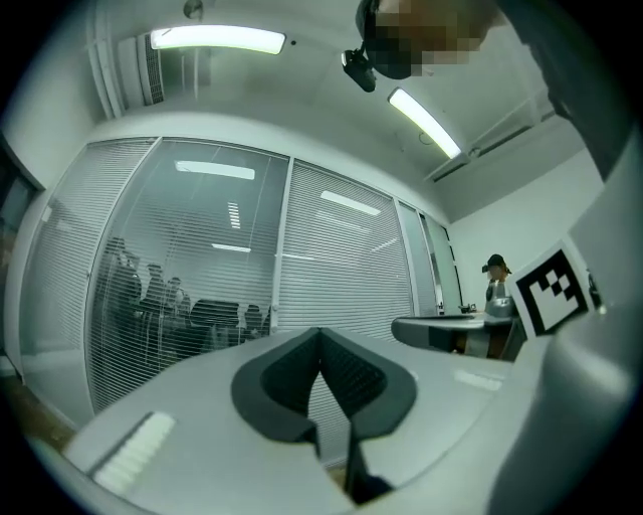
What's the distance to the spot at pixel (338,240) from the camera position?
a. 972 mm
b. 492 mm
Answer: a
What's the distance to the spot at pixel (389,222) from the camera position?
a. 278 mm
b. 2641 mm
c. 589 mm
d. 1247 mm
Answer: d
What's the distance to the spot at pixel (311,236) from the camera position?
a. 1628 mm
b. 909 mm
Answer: b
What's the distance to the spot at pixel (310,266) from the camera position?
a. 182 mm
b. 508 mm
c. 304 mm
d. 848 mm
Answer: d
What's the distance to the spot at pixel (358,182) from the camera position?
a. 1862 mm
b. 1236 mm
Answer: b
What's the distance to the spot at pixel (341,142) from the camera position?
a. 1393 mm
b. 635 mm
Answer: a
